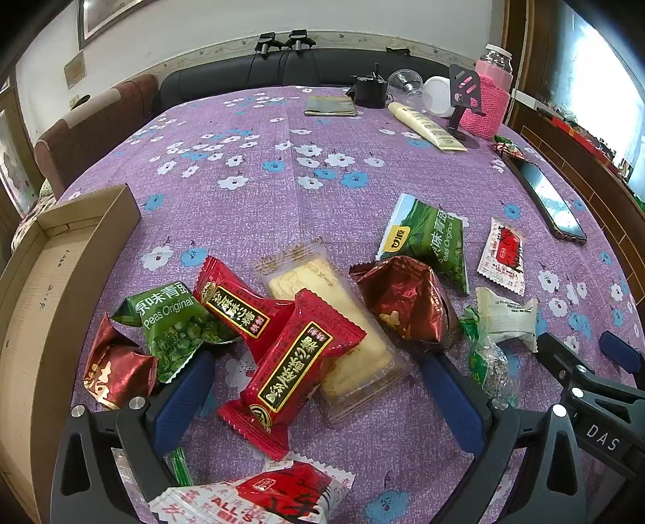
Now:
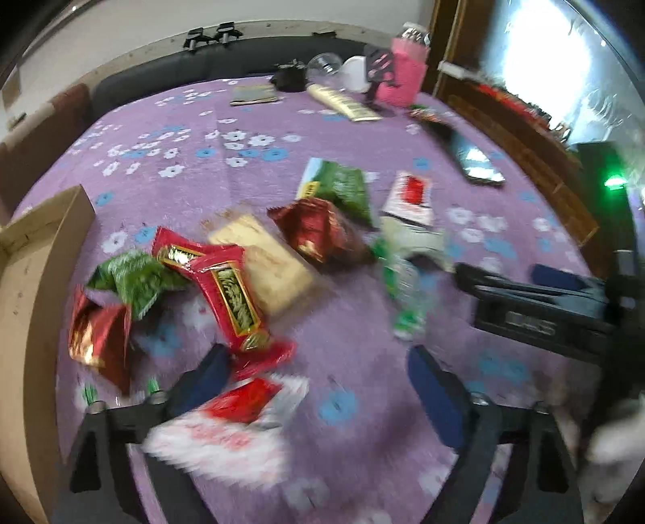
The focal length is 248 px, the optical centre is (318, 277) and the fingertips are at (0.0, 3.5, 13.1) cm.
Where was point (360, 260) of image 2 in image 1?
[451, 341]
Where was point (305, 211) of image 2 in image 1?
[397, 274]
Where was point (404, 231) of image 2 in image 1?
[500, 308]
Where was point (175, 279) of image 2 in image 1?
[220, 329]
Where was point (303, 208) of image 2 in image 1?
[396, 270]
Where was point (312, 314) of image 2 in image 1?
[383, 401]
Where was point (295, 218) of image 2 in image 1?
[384, 281]
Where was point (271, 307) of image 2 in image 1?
[338, 391]
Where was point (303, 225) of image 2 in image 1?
[392, 290]
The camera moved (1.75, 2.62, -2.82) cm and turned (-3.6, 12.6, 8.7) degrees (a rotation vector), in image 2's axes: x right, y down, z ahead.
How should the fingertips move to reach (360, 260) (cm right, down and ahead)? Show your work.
Match in image 1: (451, 341)
Lens distortion: too large to triangulate
Estimated depth ≈ 14.8 cm
Right of the camera = (x − centre x) × depth ÷ focal length = (360 − 318) × 14.8 ÷ 248 = 2.5 cm
Down from the camera = (y − centre y) × depth ÷ focal length = (260 − 277) × 14.8 ÷ 248 = -1.0 cm
Offset = (right, down, depth) − fingertips = (2.5, -1.0, 14.8) − (0.0, 3.5, 13.1) = (2.5, -4.5, 1.7) cm
Between the fingers? no
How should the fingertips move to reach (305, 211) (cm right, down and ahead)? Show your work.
Match in image 1: (397, 274)
Lens distortion: small
Corrected for the turn = (397, 274) rotated by (3.6, -12.6, -8.7) degrees = (338, 251)
Disparity in y = 251 − 211 = 40 px
Pixels from centre = 251 − 277 = -26 px
Depth = (focal length × move down − pixels from centre × move ahead) ÷ disparity = (248 × 2.62 − (-26) × (-2.82)) ÷ 40 = (649.76 − 73.32) ÷ 40 = 576.44 ÷ 40 = 14.4 cm
Right of the camera = (x − centre x) × depth ÷ focal length = (305 − 318) × 14.4 ÷ 248 = -0.8 cm
Down from the camera = (y − centre y) × depth ÷ focal length = (211 − 277) × 14.4 ÷ 248 = -3.8 cm
Offset = (right, down, depth) − fingertips = (-0.8, -3.8, 14.4) − (0.0, 3.5, 13.1) = (-0.8, -7.3, 1.3) cm
Between the fingers? no
